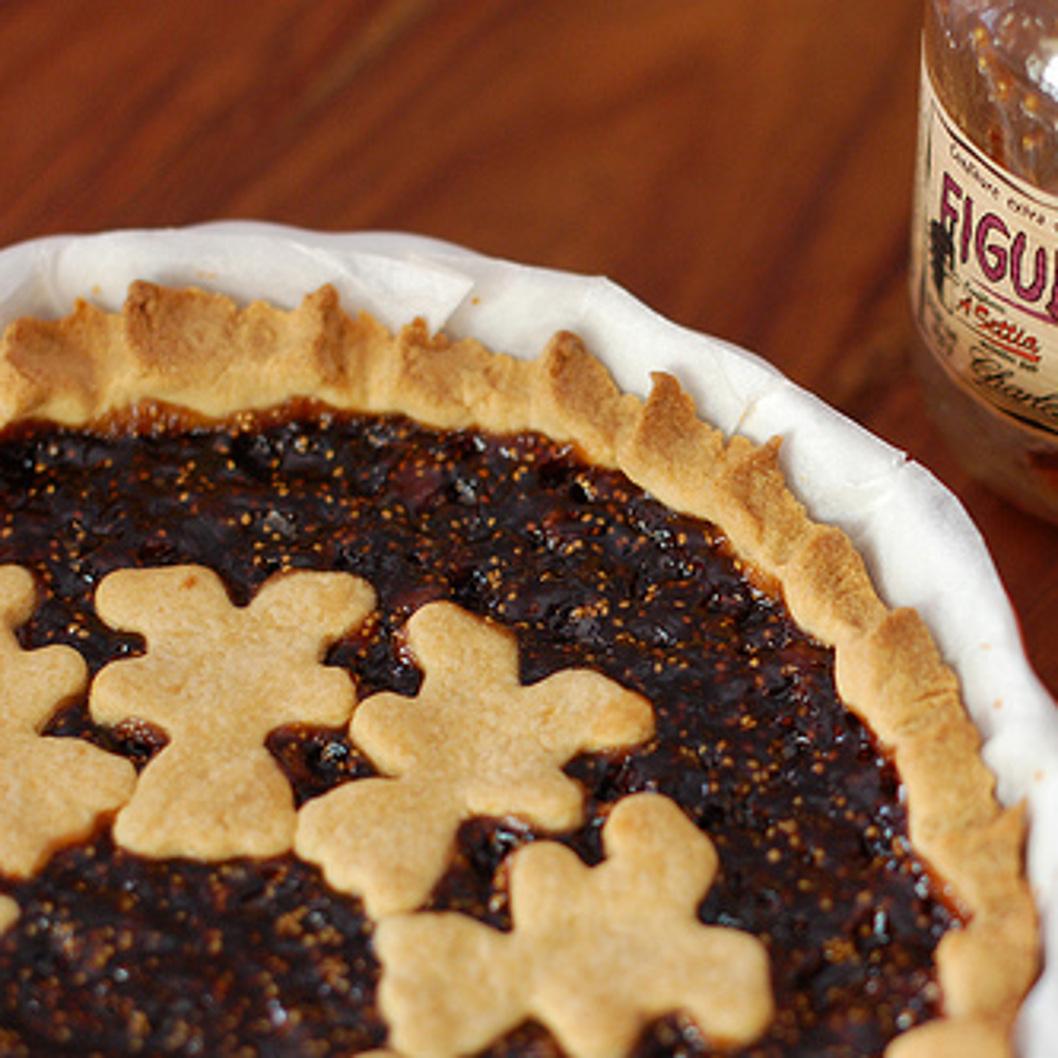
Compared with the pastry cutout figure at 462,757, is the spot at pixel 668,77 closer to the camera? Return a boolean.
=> false
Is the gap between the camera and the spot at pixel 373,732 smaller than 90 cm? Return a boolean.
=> true
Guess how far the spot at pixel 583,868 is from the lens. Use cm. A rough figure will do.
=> 40 cm
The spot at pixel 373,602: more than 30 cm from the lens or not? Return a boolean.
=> true
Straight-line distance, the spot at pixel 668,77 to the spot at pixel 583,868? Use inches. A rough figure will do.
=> 9 in
